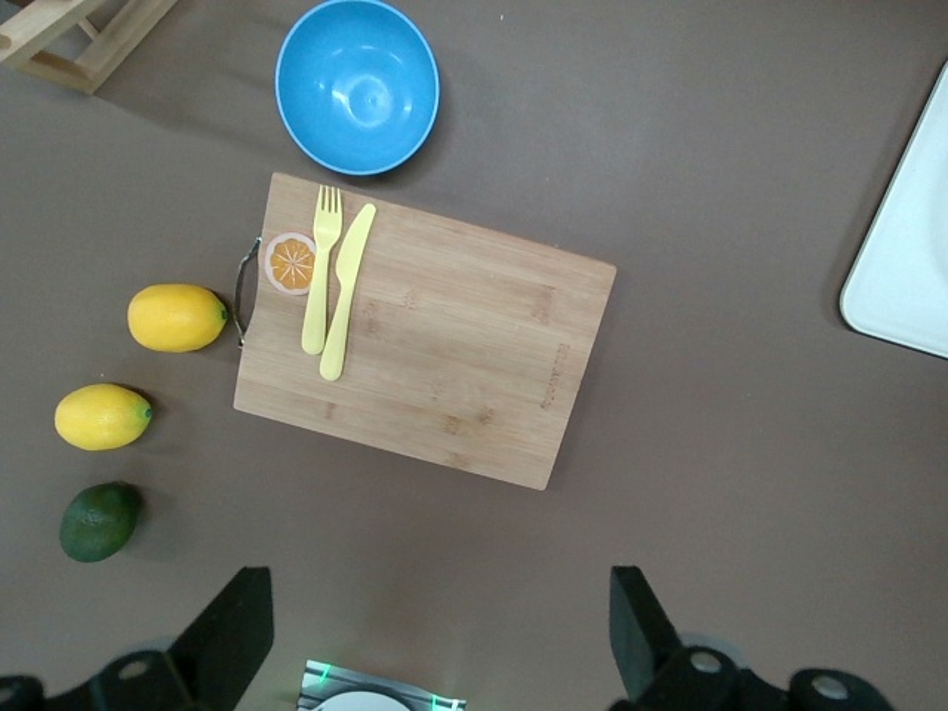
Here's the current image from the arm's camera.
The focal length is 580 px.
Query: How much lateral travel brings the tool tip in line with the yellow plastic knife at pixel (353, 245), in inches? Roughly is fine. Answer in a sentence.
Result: The side offset from the fingertips to the yellow plastic knife at pixel (353, 245) works out to 4 in to the left.
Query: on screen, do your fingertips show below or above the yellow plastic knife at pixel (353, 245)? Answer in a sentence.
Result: The fingertips appear below the yellow plastic knife at pixel (353, 245) in the photo.
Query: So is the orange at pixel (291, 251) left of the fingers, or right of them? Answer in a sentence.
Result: To center on the orange at pixel (291, 251), the arm must translate left.
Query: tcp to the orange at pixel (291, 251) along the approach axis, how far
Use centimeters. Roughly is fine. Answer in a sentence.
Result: The along-axis distance from the fingertips to the orange at pixel (291, 251) works out to 38 cm.
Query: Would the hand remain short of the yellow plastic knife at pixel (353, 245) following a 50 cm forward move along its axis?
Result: no
